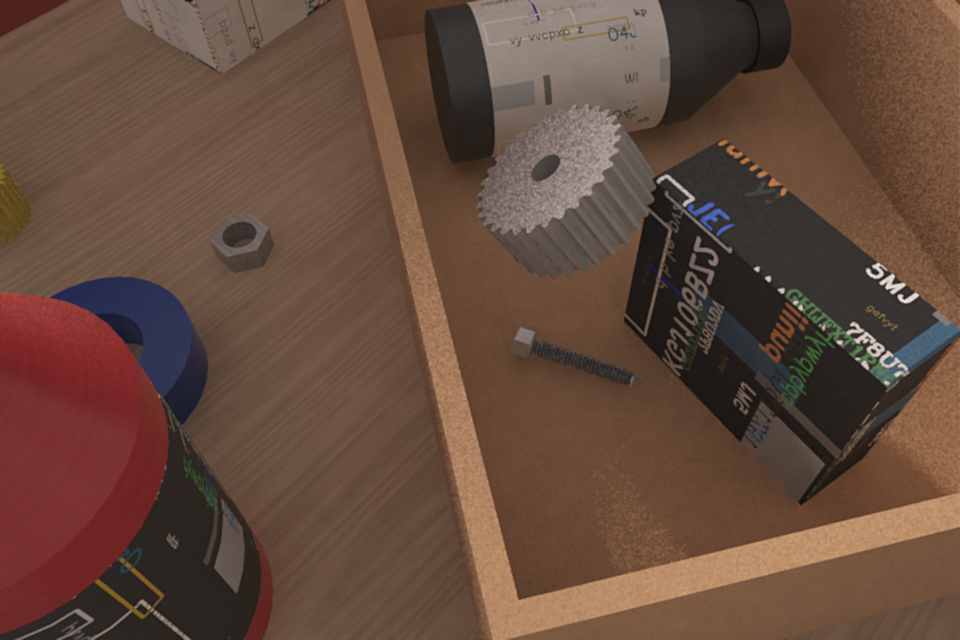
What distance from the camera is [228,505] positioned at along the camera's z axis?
21.7 centimetres

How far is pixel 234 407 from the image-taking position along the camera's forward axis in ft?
0.941

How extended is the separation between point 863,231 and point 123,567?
0.279 meters

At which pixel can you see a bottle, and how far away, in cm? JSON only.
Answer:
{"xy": [589, 61], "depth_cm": 30.6}

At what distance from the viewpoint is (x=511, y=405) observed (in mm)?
281

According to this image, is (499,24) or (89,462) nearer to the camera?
(89,462)

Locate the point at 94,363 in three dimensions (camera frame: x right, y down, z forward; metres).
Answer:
(-0.072, 0.008, 0.157)

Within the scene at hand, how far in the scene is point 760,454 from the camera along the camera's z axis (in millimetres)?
263

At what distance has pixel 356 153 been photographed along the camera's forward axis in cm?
35.5

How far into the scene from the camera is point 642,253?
26.4 centimetres

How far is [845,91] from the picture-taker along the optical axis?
343 millimetres

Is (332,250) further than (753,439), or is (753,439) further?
(332,250)

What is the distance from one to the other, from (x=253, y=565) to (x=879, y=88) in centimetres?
28.0

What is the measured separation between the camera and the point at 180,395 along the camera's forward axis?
276 millimetres

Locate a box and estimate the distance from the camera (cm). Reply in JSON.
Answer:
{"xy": [777, 319], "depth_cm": 22.2}

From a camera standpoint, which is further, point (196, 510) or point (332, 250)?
point (332, 250)

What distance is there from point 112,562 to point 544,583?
0.128 meters

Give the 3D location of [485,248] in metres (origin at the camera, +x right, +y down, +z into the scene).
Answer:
(0.002, -0.027, 0.320)

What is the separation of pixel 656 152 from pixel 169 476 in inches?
9.59
